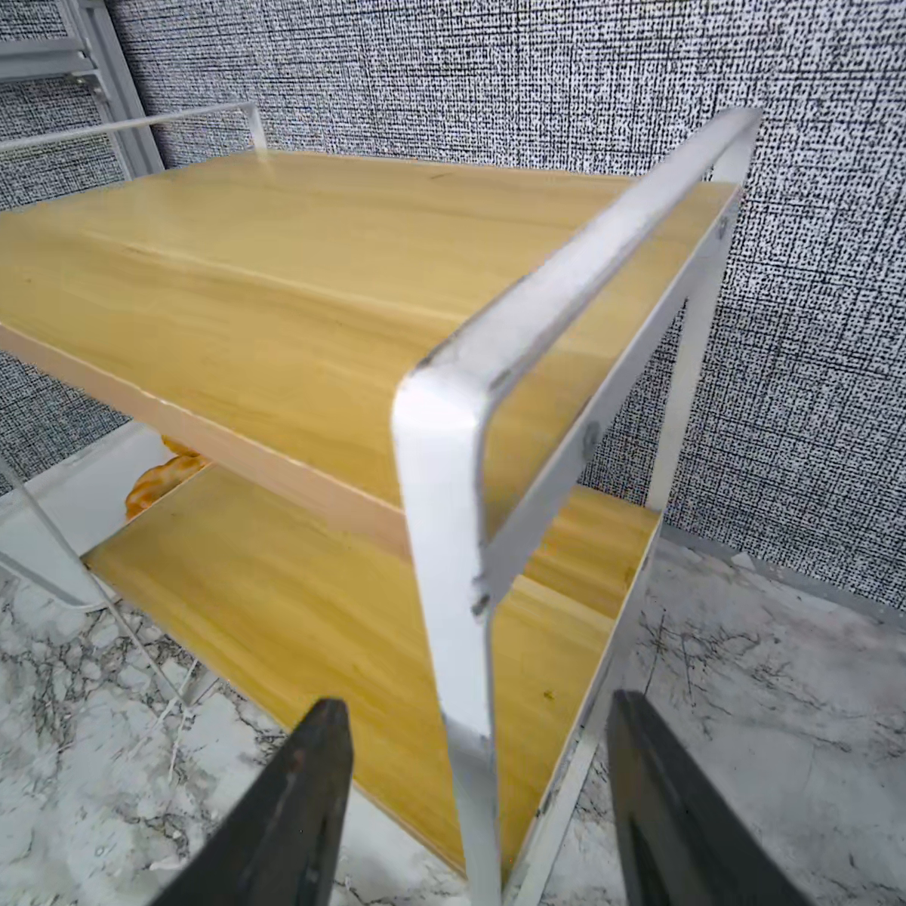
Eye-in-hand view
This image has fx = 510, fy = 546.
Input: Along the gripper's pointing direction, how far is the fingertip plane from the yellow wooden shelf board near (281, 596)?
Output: 15 cm
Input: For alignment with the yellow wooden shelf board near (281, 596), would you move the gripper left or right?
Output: left
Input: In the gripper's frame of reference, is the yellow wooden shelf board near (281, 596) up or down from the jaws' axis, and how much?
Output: 11 cm down
